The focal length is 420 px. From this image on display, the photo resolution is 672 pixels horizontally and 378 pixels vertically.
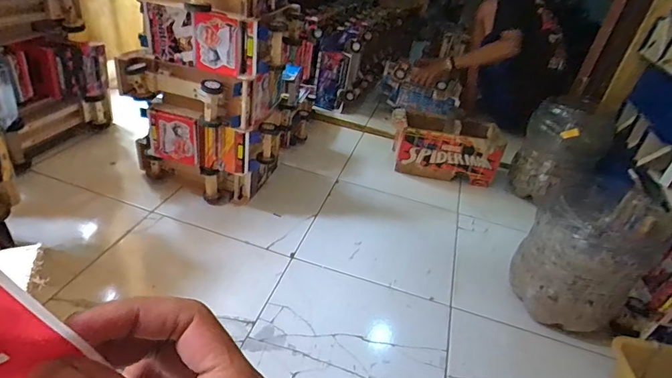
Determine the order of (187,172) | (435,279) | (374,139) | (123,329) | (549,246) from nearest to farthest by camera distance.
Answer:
(123,329) → (549,246) → (435,279) → (187,172) → (374,139)

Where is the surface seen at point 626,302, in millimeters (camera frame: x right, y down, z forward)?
(597, 233, 863)

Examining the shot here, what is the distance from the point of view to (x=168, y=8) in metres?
0.872

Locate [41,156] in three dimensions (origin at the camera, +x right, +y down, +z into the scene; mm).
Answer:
(-843, -93, 1201)

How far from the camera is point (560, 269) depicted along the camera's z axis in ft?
2.789

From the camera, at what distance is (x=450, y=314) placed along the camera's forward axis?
37.19 inches

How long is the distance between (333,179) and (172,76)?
0.568m

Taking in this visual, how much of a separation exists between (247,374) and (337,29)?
1515 millimetres

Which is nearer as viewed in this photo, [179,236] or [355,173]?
[179,236]

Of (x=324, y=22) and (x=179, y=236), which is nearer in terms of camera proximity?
(x=179, y=236)

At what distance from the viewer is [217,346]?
7.11 inches

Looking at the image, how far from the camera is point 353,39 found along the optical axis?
1.509 meters

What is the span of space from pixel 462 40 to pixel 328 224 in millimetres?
1214

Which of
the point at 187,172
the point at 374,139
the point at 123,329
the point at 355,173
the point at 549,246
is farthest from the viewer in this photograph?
the point at 374,139

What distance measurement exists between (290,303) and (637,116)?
3.369 ft

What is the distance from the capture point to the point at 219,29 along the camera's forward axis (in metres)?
0.870

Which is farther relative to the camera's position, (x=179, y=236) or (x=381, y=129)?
(x=381, y=129)

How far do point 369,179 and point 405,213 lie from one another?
19.0 centimetres

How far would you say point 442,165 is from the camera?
1365 millimetres

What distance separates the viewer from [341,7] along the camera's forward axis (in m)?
1.838

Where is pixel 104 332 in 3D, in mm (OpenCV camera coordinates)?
(-93, 57, 169)

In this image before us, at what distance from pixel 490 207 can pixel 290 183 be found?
621 mm

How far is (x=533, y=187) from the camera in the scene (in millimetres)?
1262
